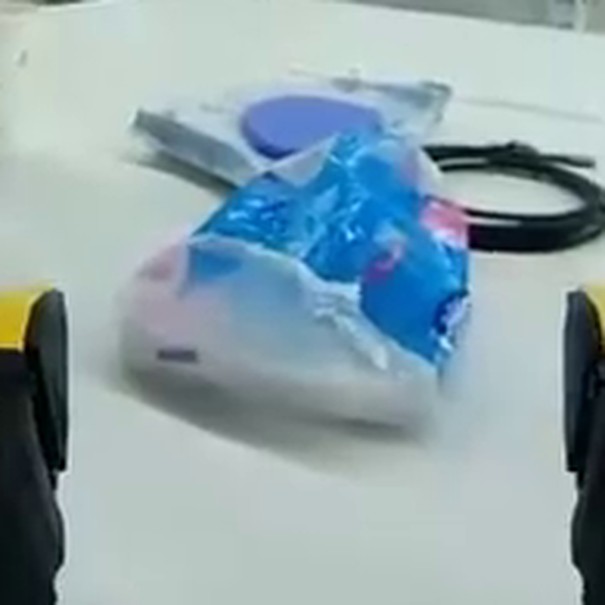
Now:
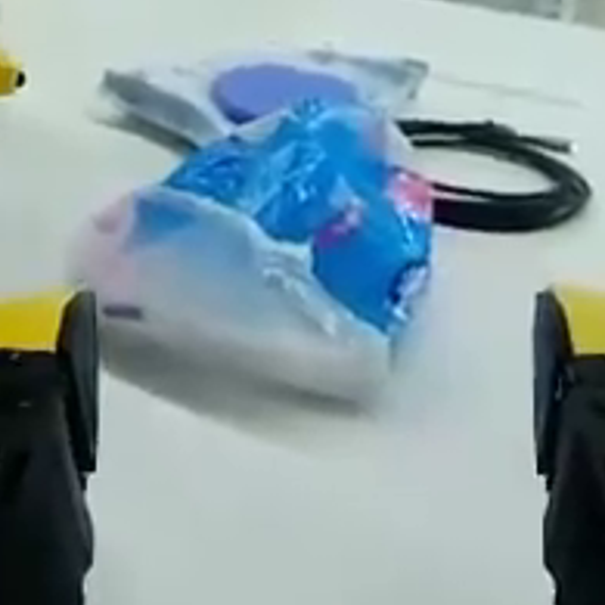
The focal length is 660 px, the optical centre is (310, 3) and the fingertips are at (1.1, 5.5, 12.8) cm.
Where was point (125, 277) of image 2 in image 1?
[178, 322]
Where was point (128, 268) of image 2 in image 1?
[181, 313]
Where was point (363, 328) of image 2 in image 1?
[411, 359]
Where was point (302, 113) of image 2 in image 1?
[340, 152]
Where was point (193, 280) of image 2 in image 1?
[245, 322]
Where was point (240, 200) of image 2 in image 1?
[288, 243]
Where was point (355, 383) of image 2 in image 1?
[404, 411]
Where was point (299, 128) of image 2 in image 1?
[339, 169]
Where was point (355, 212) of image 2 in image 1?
[398, 247]
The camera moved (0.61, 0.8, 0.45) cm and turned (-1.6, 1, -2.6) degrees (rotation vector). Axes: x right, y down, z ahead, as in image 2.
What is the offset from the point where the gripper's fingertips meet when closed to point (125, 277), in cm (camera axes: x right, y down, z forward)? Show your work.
In image 1: (178, 322)
Lens distortion: noticeable, but triangulation still works here
Without the rotation = (178, 322) rotated by (1.6, -1, 2.6) degrees = (154, 294)
Parallax in x = 154 − 125 = 29 px
Pixels from centre = 154 − 310 = -156 px
Depth = (focal length × move right − pixels from centre × move ahead) ÷ parallax = (660 × 0.61 − (-156) × 0.45) ÷ 29 = (402.6 − (-70.2)) ÷ 29 = 472.8 ÷ 29 = 16.3 cm
Right of the camera ≈ -5.0 cm
Down from the camera ≈ 7.4 cm
From the fingertips = (right, down, depth) − fingertips = (-5.0, 7.4, 16.3) − (1.1, 5.5, 12.8) = (-6.1, 1.9, 3.5) cm
Between the fingers? no
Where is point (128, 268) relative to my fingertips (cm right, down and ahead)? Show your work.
In image 1: (181, 313)
Lens distortion: too large to triangulate
Depth ≈ 16.2 cm
Right of the camera ≈ -4.9 cm
Down from the camera ≈ 7.1 cm
From the fingertips = (right, down, depth) − fingertips = (-4.9, 7.1, 16.2) − (1.1, 5.5, 12.8) = (-6.0, 1.6, 3.4) cm
Between the fingers? no
